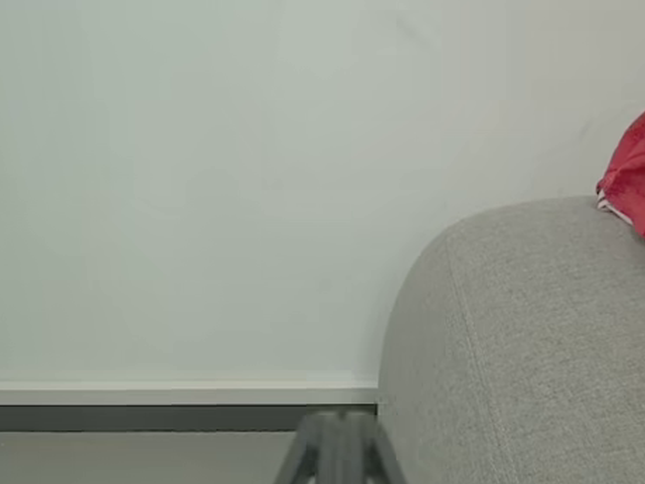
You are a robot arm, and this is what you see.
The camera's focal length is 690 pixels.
Input: Quick one: depth of the point at column 642, row 404? Round it.
Output: 28cm
Input: how far away is the point at column 419, row 26 from the camera in this shot
Round it.
Output: 59cm
Input: Which of the point at column 637, row 296 or the point at column 360, row 79 is the shorter distance from the camera?
Output: the point at column 637, row 296
Input: What distance is the point at column 312, row 173 from the camera at? Round it.
Output: 64cm
Input: is the camera less than 100cm away from the point at column 593, row 151
Output: yes
Input: i need the depth for the point at column 190, row 417
Round it.
Output: 76cm
Input: Kindly provide the distance between the point at column 360, row 79 and the point at column 419, row 26. Round it.
Output: 6cm
Input: need distance the point at column 642, row 404 to the point at column 593, row 151
Round it.
Output: 39cm
